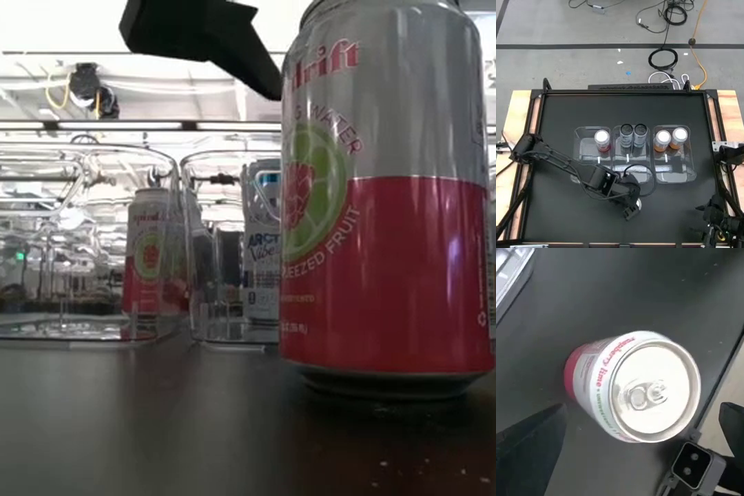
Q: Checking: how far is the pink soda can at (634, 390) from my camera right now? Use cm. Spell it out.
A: eleven centimetres
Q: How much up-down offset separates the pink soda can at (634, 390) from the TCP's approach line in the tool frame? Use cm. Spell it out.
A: one centimetre up
